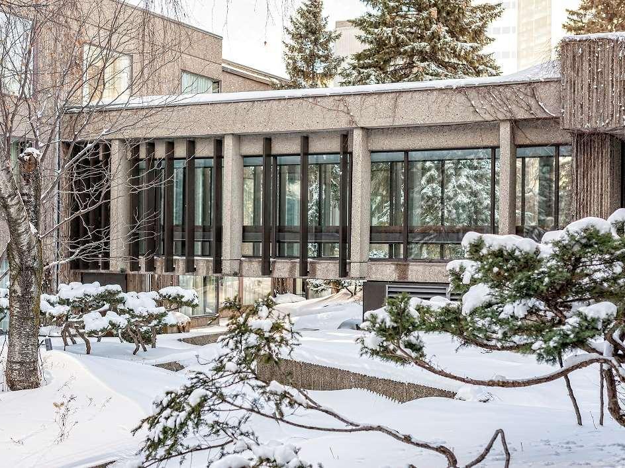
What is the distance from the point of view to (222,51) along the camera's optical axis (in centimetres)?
2714

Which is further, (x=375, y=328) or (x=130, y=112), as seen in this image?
(x=130, y=112)

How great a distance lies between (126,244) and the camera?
18840 millimetres

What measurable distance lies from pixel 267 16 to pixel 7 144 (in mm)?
4810

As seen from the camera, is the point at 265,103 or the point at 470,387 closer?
the point at 470,387

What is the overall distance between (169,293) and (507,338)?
1169 cm

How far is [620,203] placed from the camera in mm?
14533

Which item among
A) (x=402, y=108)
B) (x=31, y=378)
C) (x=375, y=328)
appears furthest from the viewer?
(x=402, y=108)

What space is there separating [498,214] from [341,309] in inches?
392

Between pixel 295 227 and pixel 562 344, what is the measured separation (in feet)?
45.2

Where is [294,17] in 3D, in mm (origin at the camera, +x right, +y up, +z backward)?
(-845, 10438, -33372)

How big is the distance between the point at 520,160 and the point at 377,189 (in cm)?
335

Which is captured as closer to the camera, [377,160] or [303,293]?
[377,160]

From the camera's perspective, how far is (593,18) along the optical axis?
30407mm

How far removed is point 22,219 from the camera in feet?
27.5

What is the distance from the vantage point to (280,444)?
4.49 metres

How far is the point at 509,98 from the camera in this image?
1475 cm

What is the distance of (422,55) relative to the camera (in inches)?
1061

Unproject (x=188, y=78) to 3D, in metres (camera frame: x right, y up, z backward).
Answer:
(-4.60, 5.75, -25.67)

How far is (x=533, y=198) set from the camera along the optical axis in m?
15.3

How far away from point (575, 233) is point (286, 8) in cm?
349

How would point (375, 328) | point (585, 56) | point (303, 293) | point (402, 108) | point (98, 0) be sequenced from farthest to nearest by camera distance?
point (303, 293) > point (402, 108) > point (585, 56) > point (98, 0) > point (375, 328)

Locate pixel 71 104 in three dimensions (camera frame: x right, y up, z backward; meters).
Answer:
(-3.79, 2.03, -10.88)
